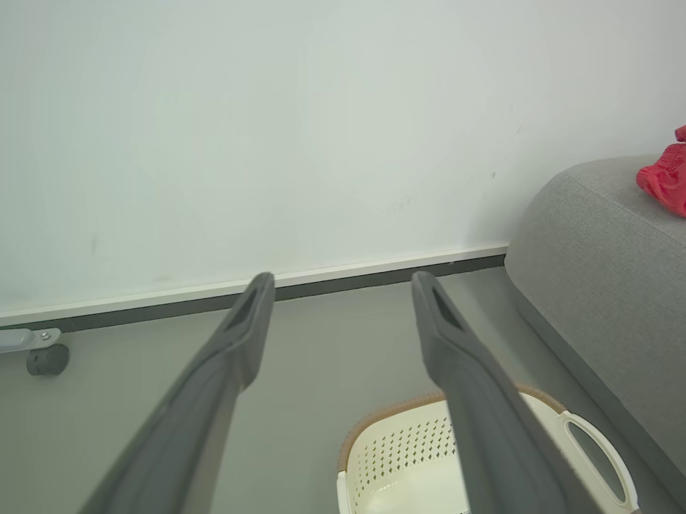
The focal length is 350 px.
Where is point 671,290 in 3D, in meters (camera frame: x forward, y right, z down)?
(0.407, 0.401, 0.041)

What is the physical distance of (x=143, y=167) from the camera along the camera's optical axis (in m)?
0.548

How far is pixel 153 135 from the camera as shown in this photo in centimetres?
52.6

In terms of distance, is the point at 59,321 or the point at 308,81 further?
the point at 59,321

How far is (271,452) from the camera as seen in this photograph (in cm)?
51.2

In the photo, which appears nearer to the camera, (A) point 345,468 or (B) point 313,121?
(A) point 345,468

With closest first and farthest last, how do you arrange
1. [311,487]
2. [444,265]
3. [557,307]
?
[311,487] → [557,307] → [444,265]

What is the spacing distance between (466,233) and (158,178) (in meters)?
0.625

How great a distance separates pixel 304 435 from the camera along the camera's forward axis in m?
0.534

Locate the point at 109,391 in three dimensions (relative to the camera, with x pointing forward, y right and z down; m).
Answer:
(0.583, -0.408, 0.236)

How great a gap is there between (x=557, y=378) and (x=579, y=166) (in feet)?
1.232

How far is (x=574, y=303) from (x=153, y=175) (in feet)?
2.280

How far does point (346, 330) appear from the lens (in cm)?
70.6

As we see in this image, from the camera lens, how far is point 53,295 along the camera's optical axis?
631 mm

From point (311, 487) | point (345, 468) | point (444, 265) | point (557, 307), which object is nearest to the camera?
point (345, 468)

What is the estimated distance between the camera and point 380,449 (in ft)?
1.447

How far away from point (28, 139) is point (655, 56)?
1.083m

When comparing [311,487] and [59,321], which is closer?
[311,487]

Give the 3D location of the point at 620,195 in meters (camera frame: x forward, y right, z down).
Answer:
(0.495, 0.403, -0.090)

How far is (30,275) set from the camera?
1.958 feet

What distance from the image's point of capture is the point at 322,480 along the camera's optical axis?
1.590ft

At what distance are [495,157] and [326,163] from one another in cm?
33.8

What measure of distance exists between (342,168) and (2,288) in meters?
0.655
